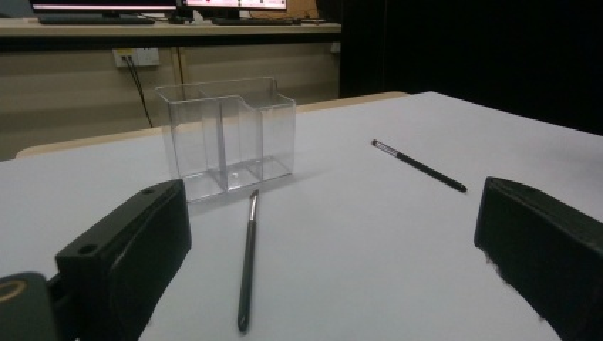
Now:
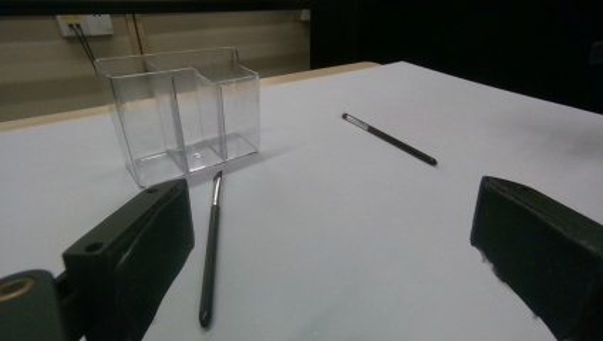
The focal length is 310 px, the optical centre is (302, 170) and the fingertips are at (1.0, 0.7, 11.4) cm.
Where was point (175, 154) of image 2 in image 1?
[216, 173]
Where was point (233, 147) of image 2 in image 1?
[268, 168]
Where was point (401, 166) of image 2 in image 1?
[430, 192]
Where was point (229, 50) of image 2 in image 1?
[269, 80]
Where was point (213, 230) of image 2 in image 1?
[250, 244]
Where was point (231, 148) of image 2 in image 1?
[266, 169]
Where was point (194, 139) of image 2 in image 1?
[232, 160]
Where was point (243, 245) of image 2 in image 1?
[278, 258]
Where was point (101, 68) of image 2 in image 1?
[162, 95]
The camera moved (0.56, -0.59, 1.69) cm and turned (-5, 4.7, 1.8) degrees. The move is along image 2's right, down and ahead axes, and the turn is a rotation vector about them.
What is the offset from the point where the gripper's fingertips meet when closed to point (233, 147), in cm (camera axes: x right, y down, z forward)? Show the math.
Same point in image 1: (268, 168)
Lens distortion: small
Without the rotation = (268, 168) rotated by (5, -4.7, -1.8) degrees = (241, 142)
Shift in x = 241 - 233 = 8 px, too small to triangulate
Depth ≈ 31.5 cm
Right of the camera = (x - centre x) * depth / focal length = (233 - 302) * 31.5 / 310 = -7.0 cm
Down from the camera = (y - centre y) * depth / focal length = (147 - 170) * 31.5 / 310 = -2.3 cm
Offset = (right, down, depth) - fingertips = (-7.0, -2.3, 31.5) - (1.0, 0.7, 11.4) = (-8.0, -3.0, 20.1) cm
Between the fingers? no
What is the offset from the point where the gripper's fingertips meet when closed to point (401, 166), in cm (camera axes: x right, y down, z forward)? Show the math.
Same point in image 1: (430, 192)
Lens distortion: small
Without the rotation = (430, 192) rotated by (5, -4.7, -1.8) degrees = (401, 161)
Shift in y = 161 - 166 = -5 px, too small to triangulate
Depth ≈ 33.2 cm
Right of the camera = (x - centre x) * depth / focal length = (401 - 302) * 33.2 / 310 = 10.6 cm
Down from the camera = (y - centre y) * depth / focal length = (166 - 170) * 33.2 / 310 = -0.4 cm
Offset = (right, down, depth) - fingertips = (10.6, -0.4, 33.2) - (1.0, 0.7, 11.4) = (9.6, -1.1, 21.8) cm
Between the fingers? no
